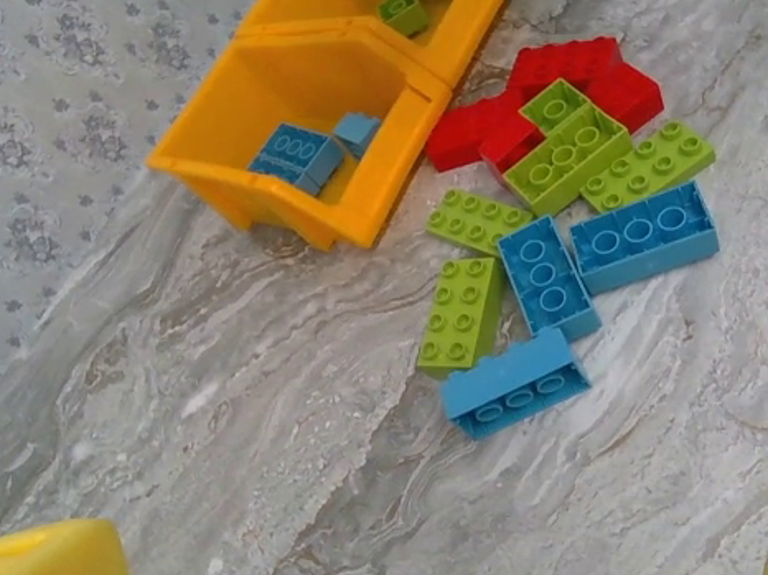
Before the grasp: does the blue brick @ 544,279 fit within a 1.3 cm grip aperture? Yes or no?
No
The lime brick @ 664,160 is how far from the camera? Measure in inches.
13.0 in, roughly.
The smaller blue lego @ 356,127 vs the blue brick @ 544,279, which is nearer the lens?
The closer one is the blue brick.
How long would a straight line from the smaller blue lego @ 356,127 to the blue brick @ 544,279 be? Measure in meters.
Close to 0.182 m.
